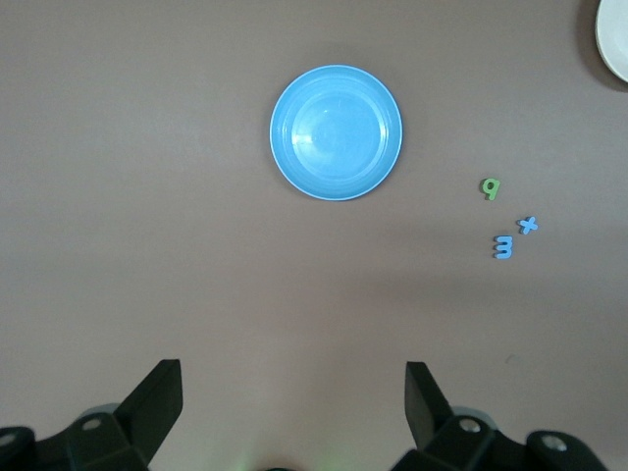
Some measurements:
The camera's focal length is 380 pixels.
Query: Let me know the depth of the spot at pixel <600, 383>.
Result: Looks like 0.651 m.
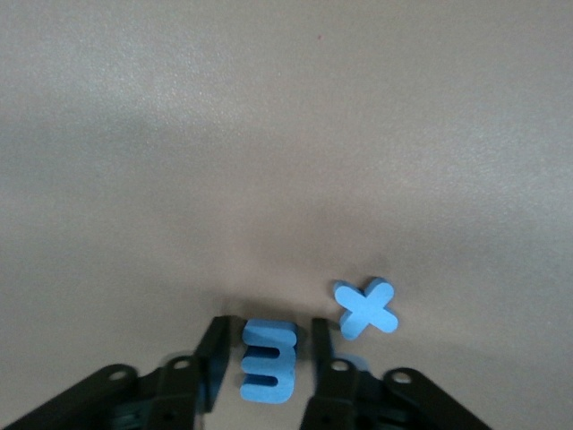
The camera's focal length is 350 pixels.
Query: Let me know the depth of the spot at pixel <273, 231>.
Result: Looks like 0.147 m.
